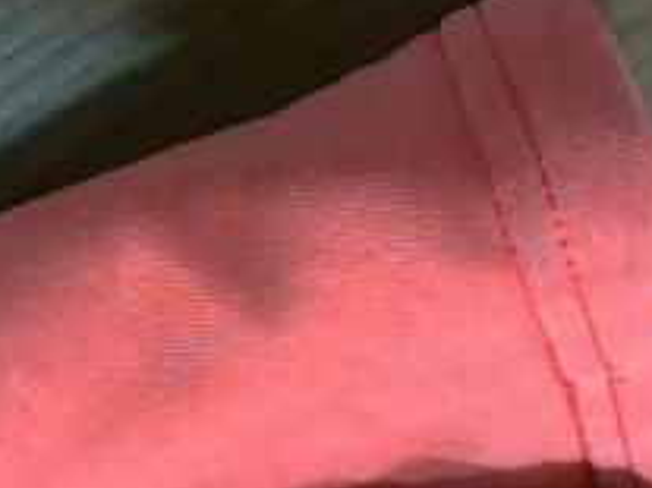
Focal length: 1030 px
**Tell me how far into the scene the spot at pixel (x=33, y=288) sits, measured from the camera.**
0.136m

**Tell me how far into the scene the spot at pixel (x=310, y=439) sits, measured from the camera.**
0.149m

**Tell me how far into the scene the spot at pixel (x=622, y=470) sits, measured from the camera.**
0.154m

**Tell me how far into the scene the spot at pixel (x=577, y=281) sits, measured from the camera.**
0.132m

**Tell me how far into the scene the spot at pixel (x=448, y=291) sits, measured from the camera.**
0.134m

